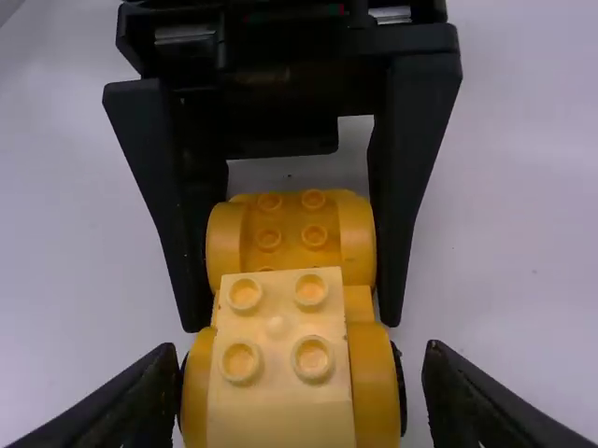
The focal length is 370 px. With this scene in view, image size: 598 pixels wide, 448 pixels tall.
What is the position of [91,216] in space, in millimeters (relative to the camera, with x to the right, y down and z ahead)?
(-97, -6, 169)

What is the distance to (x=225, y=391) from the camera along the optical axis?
84 millimetres

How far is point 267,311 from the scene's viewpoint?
0.306 ft

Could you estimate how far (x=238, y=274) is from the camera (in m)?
0.097

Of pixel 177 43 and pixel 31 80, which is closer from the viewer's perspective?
pixel 177 43

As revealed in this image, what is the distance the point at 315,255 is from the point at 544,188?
113 millimetres

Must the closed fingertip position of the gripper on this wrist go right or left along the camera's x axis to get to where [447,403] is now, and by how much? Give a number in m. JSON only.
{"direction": "right", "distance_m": 0.032}

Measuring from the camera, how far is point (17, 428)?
0.120m

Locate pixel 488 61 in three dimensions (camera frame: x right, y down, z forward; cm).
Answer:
(11.2, -10.0, 21.6)

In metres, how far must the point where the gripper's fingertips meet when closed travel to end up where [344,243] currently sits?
0.039

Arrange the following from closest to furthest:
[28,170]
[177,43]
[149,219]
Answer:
[177,43]
[149,219]
[28,170]

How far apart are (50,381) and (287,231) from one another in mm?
99

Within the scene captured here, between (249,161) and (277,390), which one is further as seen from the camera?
(249,161)

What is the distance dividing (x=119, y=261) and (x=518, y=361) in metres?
0.155

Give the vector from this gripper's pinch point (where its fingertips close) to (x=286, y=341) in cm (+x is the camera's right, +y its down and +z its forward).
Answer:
(-0.4, -0.7, -0.6)

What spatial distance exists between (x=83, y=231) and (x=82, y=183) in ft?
0.104

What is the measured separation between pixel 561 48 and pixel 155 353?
0.887 feet

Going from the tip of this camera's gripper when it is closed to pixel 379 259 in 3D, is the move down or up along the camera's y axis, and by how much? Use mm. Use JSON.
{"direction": "up", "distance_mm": 25}

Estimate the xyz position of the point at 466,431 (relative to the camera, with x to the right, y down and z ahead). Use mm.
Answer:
(34, 42, 75)

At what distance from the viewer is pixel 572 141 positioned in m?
0.175

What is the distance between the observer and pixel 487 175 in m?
0.166

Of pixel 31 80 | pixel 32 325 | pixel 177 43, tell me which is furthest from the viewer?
pixel 31 80

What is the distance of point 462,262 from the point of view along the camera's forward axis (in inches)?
5.60

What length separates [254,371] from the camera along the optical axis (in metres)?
0.083

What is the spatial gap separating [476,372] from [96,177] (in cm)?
18.5

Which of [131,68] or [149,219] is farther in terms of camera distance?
[131,68]

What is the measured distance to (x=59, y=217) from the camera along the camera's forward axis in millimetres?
170
